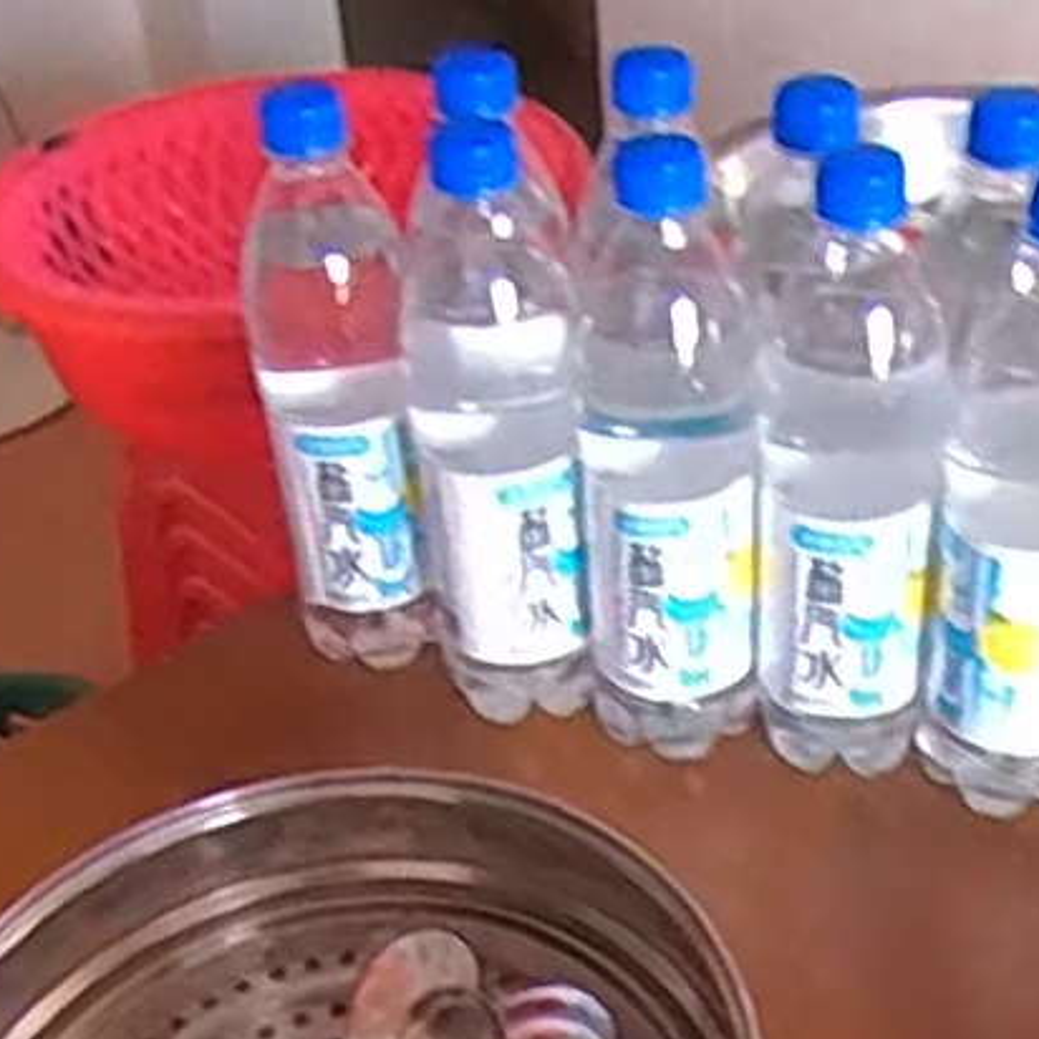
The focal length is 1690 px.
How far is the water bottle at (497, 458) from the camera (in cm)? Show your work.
Edge pixels: (475, 120), (508, 724)
Real size ≈ 22.6 cm
Apparent size = √((508 - 475)² + (724 - 120)²) = 605 px
Distance from the camera = focal length × real size / apparent size = 1690 × 22.6 / 605 = 63.1 cm
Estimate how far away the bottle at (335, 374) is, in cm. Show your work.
Edge pixels: (303, 78), (356, 662)
Real size ≈ 22.6 cm
Apparent size = √((356 - 303)² + (662 - 78)²) = 586 px
Distance from the camera = focal length × real size / apparent size = 1690 × 22.6 / 586 = 65.2 cm
